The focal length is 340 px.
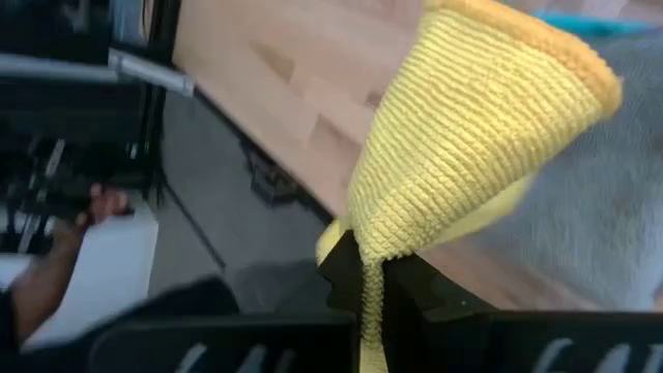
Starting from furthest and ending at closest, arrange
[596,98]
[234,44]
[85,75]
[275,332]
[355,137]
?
[85,75] > [234,44] > [355,137] > [596,98] > [275,332]

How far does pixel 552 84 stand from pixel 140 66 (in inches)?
26.93

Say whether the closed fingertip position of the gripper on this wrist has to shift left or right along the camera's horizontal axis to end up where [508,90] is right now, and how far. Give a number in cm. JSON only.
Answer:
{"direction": "right", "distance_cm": 3.2}

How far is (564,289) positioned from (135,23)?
2.775 feet

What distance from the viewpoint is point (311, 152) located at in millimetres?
434

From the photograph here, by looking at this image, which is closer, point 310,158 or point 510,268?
point 510,268

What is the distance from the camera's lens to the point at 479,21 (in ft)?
0.286

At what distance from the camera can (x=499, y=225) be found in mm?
297

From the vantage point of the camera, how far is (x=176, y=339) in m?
0.035

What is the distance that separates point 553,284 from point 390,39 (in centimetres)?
27.2

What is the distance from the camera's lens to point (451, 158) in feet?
0.289

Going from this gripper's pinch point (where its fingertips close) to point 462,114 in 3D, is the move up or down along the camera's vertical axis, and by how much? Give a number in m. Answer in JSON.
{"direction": "up", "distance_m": 0.037}

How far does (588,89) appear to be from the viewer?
7.9 centimetres

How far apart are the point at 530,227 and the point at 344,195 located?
200 mm

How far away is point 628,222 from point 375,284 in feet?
0.832

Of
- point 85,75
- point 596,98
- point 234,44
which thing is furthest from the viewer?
point 85,75

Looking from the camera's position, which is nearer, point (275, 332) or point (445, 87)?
point (275, 332)

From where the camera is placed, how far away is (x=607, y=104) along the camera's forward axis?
0.263 ft

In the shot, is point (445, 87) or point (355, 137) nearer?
point (445, 87)

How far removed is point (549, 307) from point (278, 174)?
33.4 cm

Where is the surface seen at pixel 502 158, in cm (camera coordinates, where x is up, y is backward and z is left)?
(0.7, -8.7, -4.3)

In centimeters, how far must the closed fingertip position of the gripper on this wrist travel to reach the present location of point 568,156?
22.9

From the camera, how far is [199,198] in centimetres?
67.3

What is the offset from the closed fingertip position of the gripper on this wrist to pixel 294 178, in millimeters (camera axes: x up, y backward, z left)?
(29, -350, 70)

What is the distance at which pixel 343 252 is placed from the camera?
8.7 centimetres

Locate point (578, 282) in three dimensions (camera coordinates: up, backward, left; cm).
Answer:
(-7.6, -26.5, -19.2)

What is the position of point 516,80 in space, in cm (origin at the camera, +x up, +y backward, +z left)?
(2.6, -8.2, -4.4)
